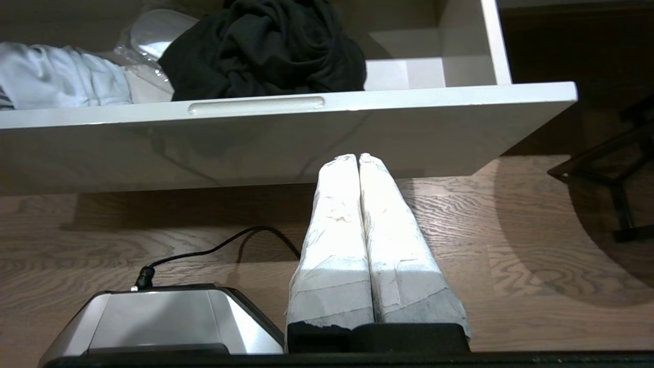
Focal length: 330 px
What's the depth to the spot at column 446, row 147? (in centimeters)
around 39.5 cm
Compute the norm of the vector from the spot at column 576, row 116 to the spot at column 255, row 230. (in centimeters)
around 92.0 cm
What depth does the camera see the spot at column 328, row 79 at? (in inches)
around 15.1 in
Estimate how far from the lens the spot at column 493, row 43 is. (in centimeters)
around 34.8 cm
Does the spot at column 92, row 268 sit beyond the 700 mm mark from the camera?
yes
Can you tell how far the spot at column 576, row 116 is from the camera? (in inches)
around 34.9 in
